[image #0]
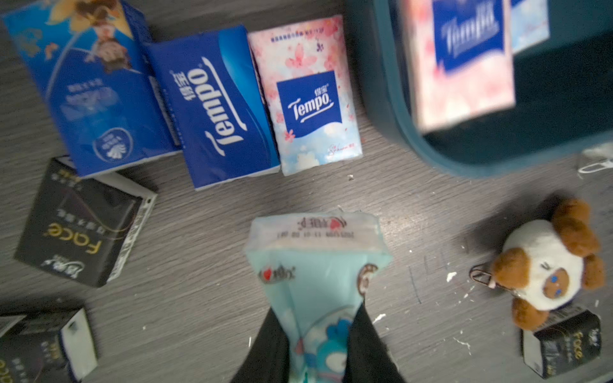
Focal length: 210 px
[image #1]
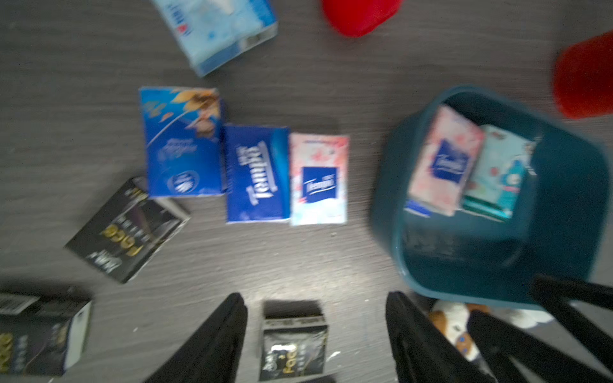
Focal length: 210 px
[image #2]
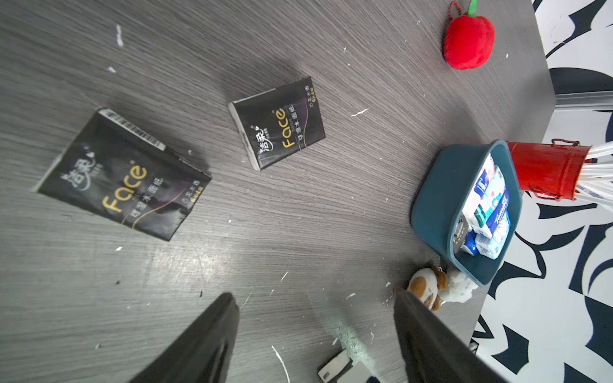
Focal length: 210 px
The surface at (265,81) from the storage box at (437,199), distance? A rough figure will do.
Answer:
Close to 0.24 metres.
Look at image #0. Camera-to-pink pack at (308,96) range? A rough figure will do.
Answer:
The pink pack at (308,96) sits about 0.12 metres away.
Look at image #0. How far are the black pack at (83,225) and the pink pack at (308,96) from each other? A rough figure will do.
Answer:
Looks like 0.14 metres.
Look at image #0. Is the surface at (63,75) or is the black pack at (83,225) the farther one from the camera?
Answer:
The black pack at (83,225), by depth.
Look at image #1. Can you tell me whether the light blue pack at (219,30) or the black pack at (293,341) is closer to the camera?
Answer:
It looks like the light blue pack is nearer.
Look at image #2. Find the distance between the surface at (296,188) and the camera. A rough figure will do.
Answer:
Estimated at 0.20 metres.
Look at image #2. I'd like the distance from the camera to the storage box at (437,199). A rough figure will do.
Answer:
Around 0.28 metres.
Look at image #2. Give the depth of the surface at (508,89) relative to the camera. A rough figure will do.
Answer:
0.40 metres.
